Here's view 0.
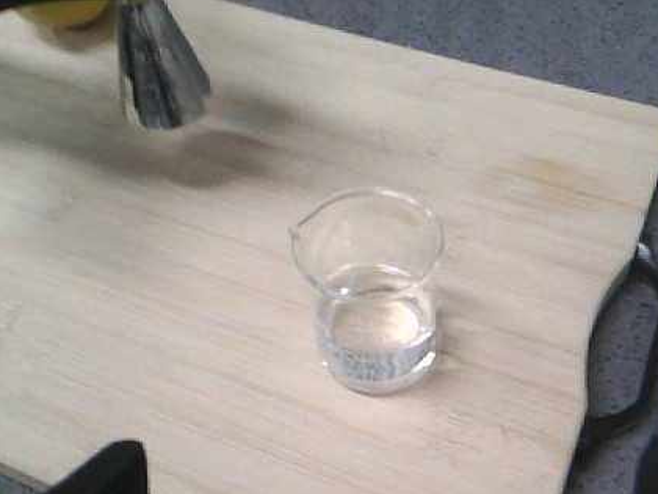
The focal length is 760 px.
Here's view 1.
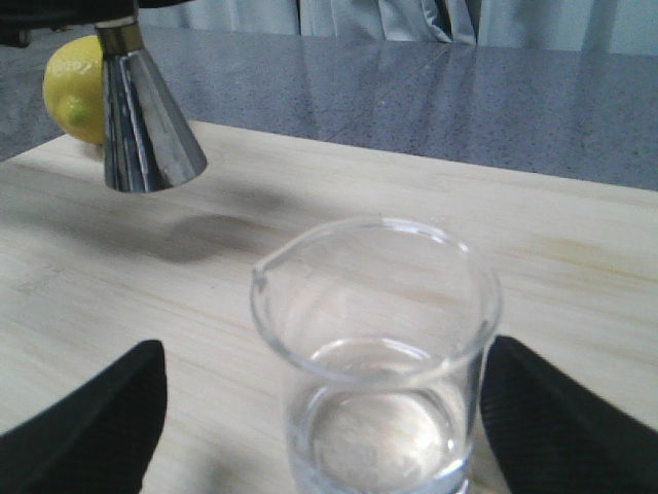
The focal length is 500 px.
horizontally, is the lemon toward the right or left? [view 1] left
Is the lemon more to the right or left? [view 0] left
